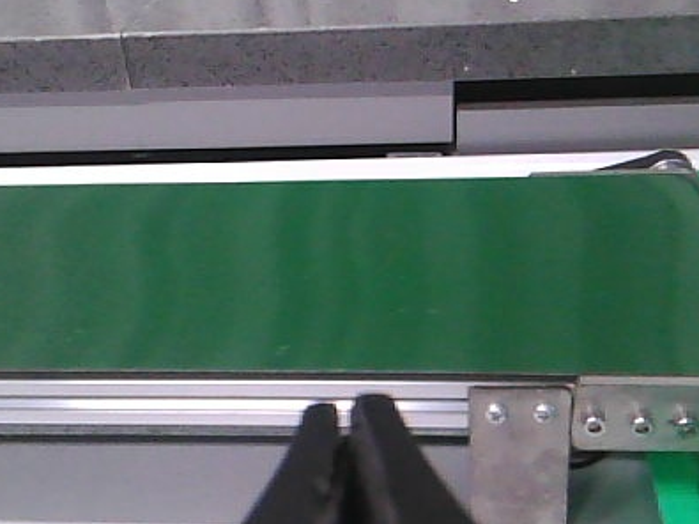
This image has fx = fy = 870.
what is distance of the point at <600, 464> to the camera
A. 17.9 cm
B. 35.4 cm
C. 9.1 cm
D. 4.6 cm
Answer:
B
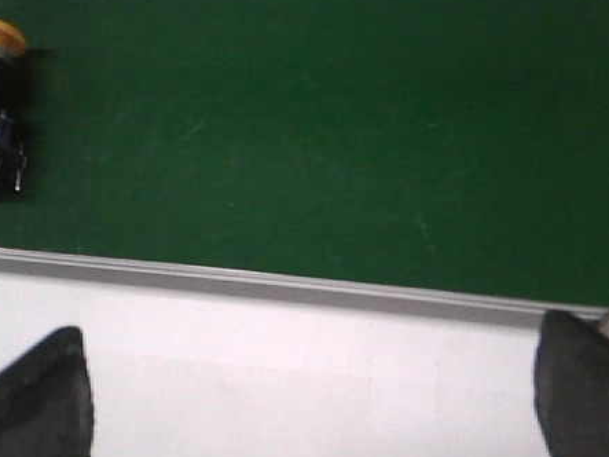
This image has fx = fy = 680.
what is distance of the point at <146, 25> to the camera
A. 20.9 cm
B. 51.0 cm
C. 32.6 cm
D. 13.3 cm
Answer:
C
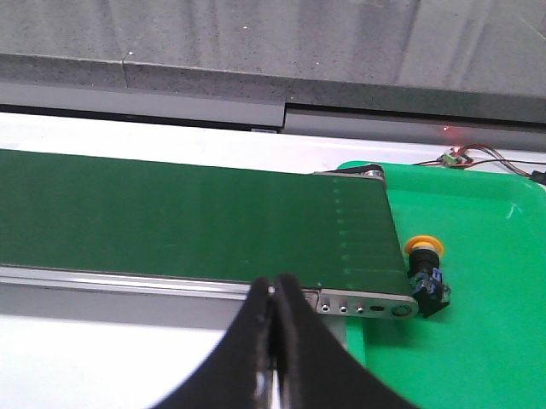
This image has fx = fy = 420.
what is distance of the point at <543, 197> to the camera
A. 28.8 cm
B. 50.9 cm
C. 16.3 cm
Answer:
B
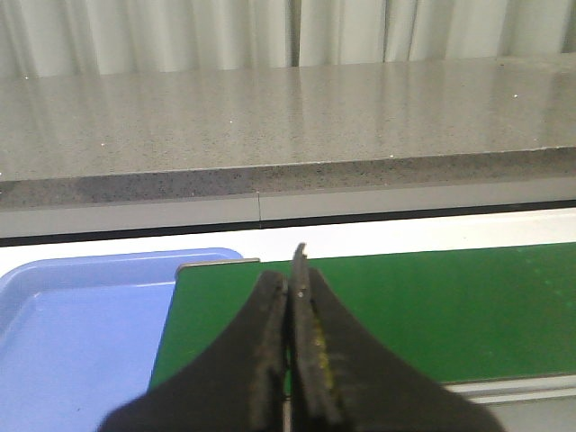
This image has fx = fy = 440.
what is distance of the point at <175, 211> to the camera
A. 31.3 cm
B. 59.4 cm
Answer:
B
